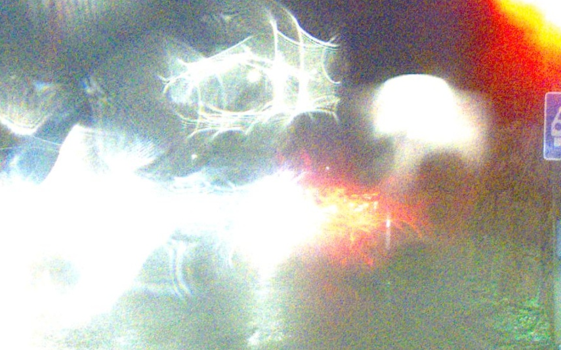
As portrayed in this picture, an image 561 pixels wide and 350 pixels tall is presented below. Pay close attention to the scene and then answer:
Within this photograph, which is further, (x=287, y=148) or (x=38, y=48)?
(x=287, y=148)

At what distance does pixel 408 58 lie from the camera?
80.1 feet

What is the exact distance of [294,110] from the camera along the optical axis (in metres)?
70.7

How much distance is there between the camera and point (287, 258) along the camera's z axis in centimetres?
7064

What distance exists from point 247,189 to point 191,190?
3750 millimetres

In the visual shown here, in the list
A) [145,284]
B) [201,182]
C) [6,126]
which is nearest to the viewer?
[145,284]

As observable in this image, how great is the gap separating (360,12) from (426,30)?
5.15ft

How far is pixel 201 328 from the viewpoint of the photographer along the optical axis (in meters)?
12.6

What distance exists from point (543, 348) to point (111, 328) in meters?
5.31

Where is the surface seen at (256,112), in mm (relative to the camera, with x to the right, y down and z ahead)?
(-1554, -3957, 70464)

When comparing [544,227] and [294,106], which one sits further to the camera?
[294,106]

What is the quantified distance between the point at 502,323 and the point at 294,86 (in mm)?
59243

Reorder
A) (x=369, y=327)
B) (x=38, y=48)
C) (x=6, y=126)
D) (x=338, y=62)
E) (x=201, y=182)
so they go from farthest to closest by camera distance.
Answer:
(x=6, y=126) → (x=201, y=182) → (x=38, y=48) → (x=338, y=62) → (x=369, y=327)

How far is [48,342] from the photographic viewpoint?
1109 centimetres

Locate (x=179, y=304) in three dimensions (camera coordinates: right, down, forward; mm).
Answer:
(-1481, 1810, 15574)

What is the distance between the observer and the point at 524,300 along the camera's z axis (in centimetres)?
1323

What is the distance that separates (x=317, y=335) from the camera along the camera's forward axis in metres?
11.9

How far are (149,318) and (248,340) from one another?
7.55 ft

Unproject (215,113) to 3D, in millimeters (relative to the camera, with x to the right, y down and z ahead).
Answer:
(-4307, -3884, 70570)

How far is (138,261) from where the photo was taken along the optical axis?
25.8 metres

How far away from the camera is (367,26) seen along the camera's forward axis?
963 inches

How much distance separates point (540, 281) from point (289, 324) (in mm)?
3911

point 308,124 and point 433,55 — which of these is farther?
point 308,124
